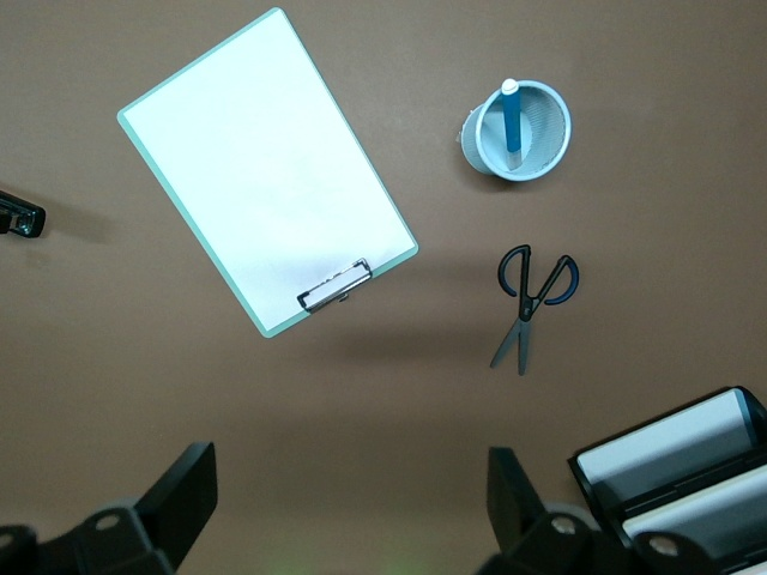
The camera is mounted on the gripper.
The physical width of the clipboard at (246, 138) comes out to two hundred twenty-one millimetres.
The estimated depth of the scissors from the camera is five hundred sixty-six millimetres.
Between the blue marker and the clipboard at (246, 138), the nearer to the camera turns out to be the blue marker.
